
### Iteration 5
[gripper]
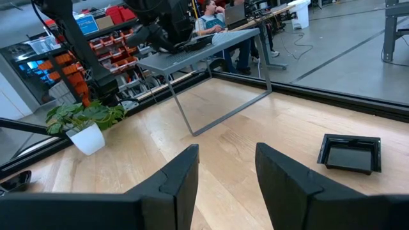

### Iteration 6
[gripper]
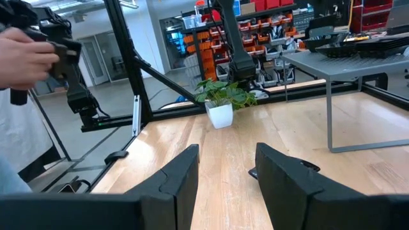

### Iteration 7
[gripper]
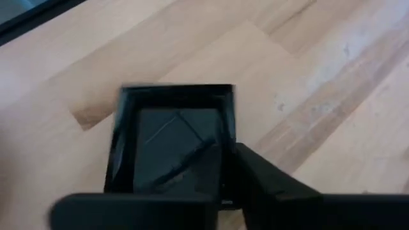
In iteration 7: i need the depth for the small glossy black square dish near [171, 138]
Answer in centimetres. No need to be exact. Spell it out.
Nine centimetres.
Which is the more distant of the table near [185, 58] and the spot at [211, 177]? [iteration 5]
The table near [185, 58].
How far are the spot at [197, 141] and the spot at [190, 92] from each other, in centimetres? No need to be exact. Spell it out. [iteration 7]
Two centimetres.
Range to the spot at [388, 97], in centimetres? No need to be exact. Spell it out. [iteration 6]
Fifty-three centimetres.
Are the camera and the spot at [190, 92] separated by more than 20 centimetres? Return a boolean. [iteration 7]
False
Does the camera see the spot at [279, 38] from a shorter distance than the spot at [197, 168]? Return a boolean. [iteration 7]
False
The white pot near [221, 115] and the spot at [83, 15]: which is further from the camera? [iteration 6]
The spot at [83, 15].
